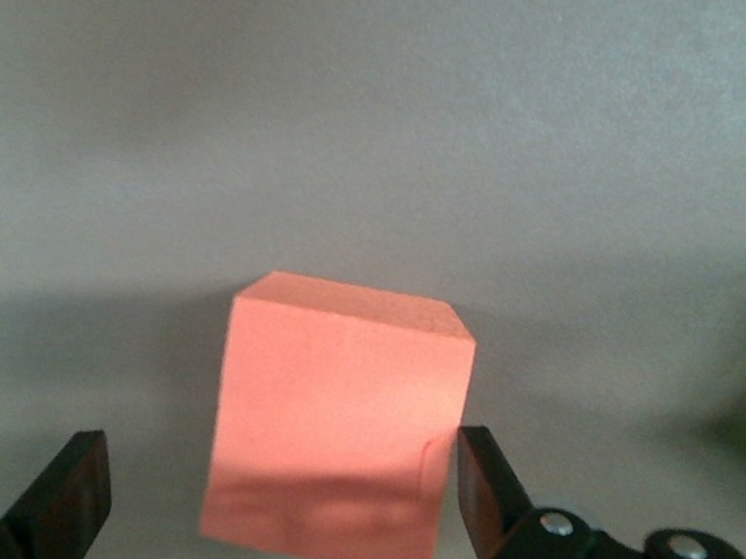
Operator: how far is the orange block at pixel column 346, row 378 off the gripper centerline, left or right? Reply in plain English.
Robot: Laterally, the orange block at pixel column 346, row 378 lies away from the gripper tips by 1.6 cm to the right.
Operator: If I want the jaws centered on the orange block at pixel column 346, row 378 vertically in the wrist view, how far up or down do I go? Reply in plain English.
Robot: In the eye-in-hand camera, the up/down gap between the gripper's aim and the orange block at pixel column 346, row 378 is 2.3 cm up.
